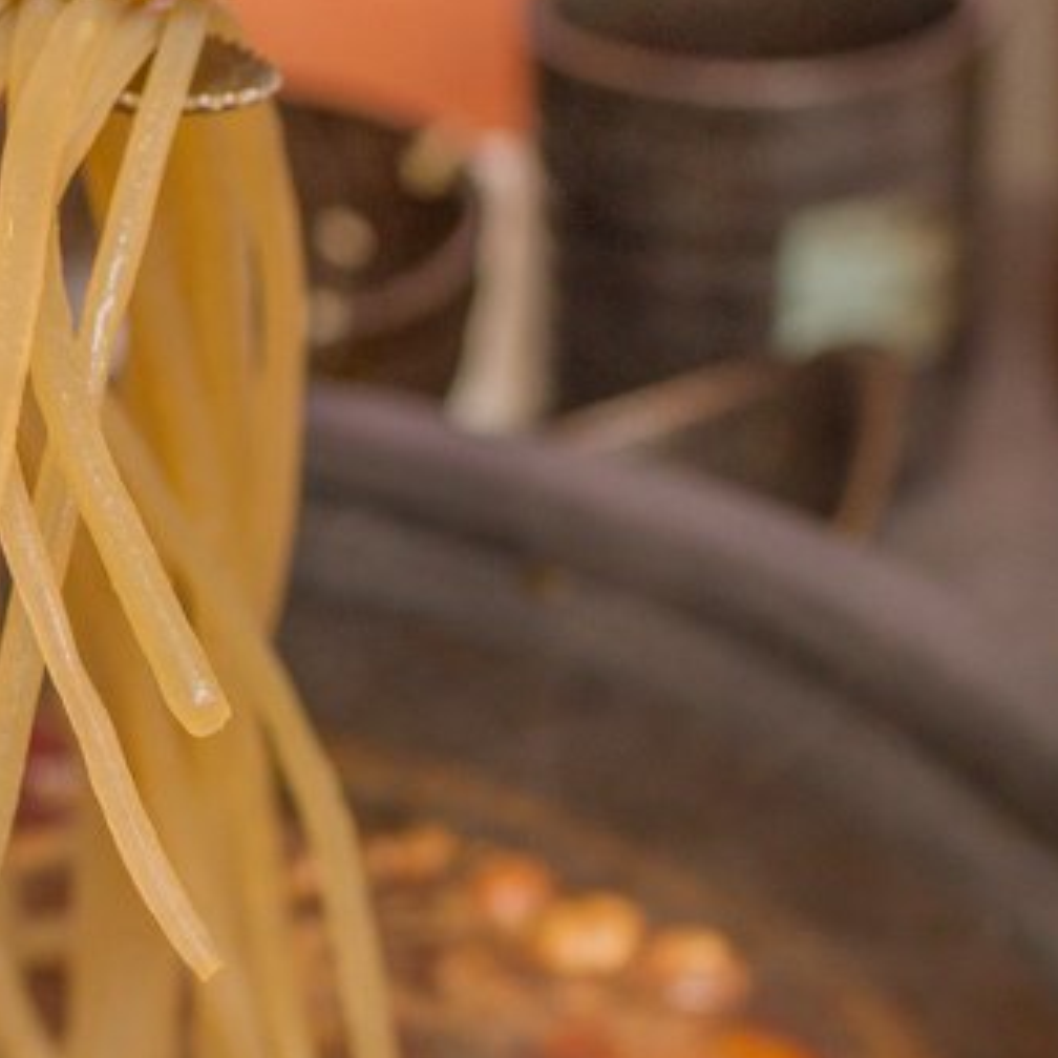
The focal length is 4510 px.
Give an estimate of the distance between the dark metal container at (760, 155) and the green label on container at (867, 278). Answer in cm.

3.2cm

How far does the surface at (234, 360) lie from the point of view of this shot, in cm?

54.9cm

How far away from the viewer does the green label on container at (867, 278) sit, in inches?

28.5in

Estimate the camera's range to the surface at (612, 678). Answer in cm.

63.8cm

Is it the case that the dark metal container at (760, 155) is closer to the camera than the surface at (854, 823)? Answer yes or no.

No

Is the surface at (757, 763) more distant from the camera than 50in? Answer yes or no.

No

